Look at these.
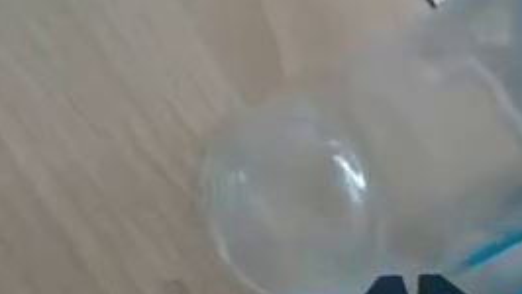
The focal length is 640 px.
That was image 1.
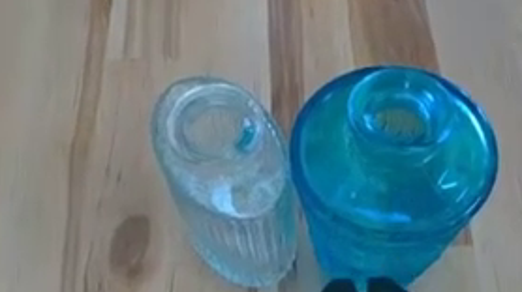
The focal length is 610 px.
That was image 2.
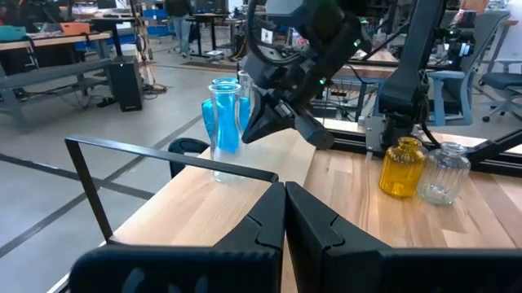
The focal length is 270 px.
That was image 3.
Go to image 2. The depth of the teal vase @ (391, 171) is 188 mm.
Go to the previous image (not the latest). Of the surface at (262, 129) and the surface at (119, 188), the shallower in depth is the surface at (262, 129).
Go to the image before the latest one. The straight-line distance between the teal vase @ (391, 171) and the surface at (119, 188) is 149 mm.
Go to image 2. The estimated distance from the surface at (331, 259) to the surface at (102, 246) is 110 mm.
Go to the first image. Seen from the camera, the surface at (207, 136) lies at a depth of 180 mm.
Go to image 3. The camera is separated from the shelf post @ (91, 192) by 277 mm.
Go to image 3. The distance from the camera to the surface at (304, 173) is 443 mm.
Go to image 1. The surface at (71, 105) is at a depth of 173 mm.
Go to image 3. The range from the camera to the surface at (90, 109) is 3247 mm.
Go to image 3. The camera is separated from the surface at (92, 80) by 3566 mm.
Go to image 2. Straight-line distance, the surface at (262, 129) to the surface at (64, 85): 152 mm.
